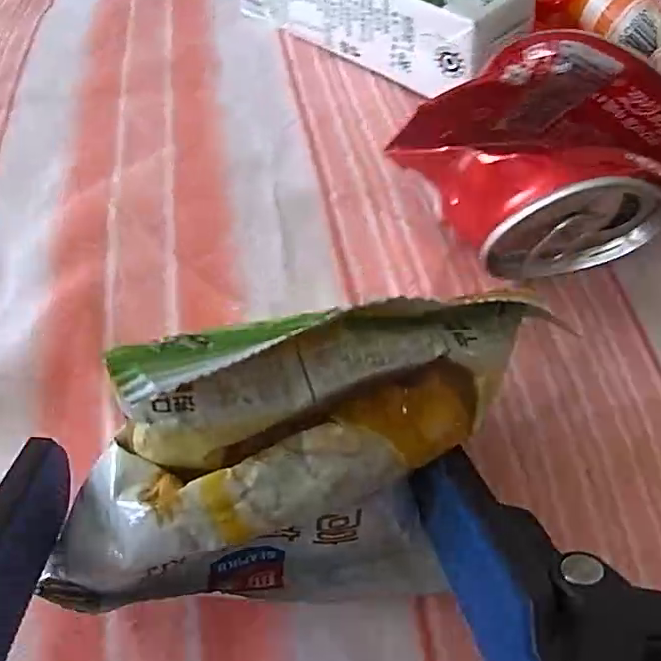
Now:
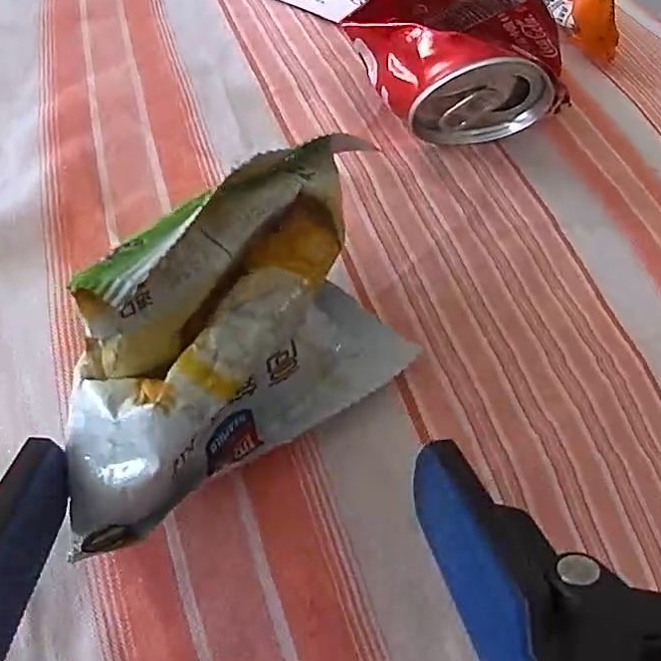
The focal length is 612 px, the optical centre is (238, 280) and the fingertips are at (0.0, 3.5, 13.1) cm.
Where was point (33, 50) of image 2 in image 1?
[61, 130]
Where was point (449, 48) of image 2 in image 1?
[528, 171]
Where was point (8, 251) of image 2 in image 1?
out of view
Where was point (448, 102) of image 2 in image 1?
[535, 233]
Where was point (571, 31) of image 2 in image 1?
out of view
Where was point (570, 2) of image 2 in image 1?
out of view
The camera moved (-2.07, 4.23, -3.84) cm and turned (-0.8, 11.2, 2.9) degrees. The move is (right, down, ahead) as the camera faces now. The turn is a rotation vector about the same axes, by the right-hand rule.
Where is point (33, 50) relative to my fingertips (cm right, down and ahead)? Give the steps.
In image 1: (61, 130)
Lens distortion: too large to triangulate
Estimated depth: about 22.8 cm
Right of the camera: about -8.4 cm
Down from the camera: about -9.4 cm
Offset = (right, down, depth) - fingertips = (-8.4, -9.4, 22.8) - (0.0, 3.5, 13.1) = (-8.4, -12.9, 9.7) cm
Would closing now pinch that exact spot? no
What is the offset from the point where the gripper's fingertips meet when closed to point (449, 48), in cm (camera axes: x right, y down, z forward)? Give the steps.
In image 1: (528, 171)
Lens distortion: too large to triangulate
Estimated depth: about 16.6 cm
Right of the camera: about 6.3 cm
Down from the camera: about -6.9 cm
Offset = (right, down, depth) - fingertips = (6.3, -6.9, 16.6) - (0.0, 3.5, 13.1) = (6.3, -10.4, 3.5) cm
Would closing now pinch that exact spot? no
